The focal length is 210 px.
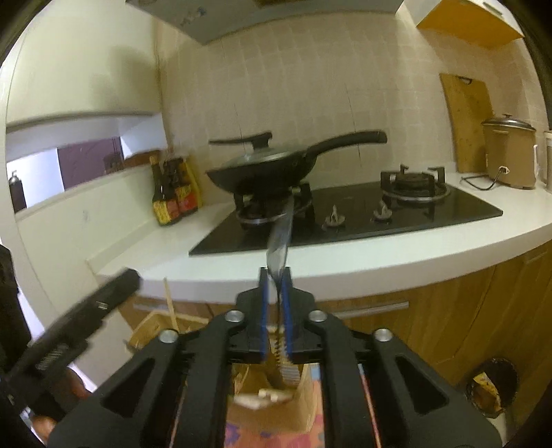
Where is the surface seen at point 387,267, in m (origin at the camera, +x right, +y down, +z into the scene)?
(0.159, 0.062, 0.267)

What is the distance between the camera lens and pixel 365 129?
0.716 meters

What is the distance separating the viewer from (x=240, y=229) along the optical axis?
0.525 metres

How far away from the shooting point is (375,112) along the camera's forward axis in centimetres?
68.2

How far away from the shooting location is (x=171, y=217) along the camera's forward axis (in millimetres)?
728

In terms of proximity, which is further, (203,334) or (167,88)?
(167,88)

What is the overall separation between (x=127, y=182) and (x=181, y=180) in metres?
0.231

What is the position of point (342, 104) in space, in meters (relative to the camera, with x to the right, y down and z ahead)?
(0.261, -0.464, 0.698)

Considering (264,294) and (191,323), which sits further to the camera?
(191,323)

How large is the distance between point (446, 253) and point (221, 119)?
892mm

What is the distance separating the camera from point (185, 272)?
376mm

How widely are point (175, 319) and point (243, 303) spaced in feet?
0.528

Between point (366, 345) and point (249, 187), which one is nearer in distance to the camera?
point (366, 345)

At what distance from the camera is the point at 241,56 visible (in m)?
0.679

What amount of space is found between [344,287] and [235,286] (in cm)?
17.0

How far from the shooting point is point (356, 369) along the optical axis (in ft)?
0.165

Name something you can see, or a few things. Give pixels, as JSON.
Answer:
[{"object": "spoon", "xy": [281, 234]}]

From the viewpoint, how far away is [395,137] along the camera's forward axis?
699 mm
